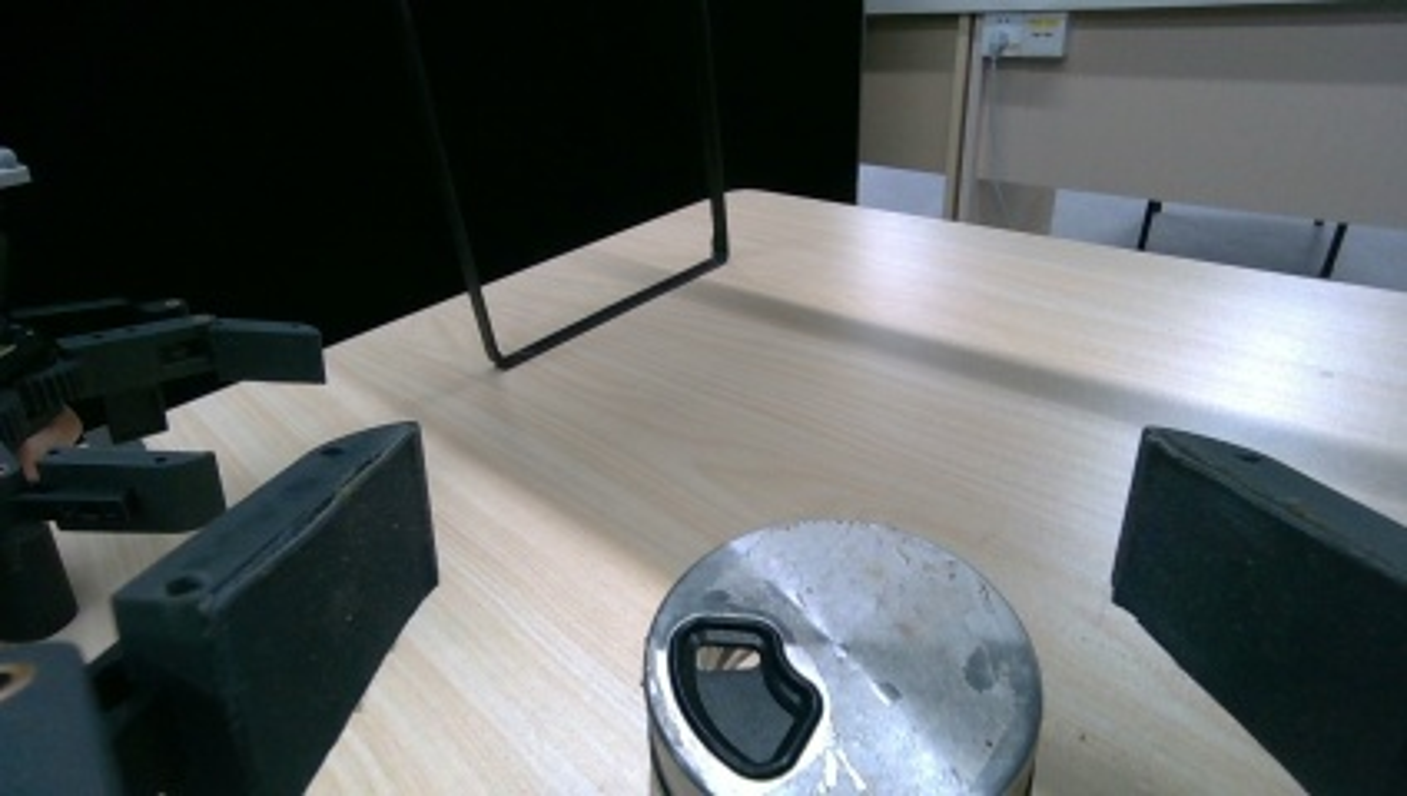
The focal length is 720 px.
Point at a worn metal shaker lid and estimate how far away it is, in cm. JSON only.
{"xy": [841, 671], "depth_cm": 9.7}
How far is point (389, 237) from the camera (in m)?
1.004
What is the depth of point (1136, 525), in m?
0.086
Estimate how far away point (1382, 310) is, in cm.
38.9
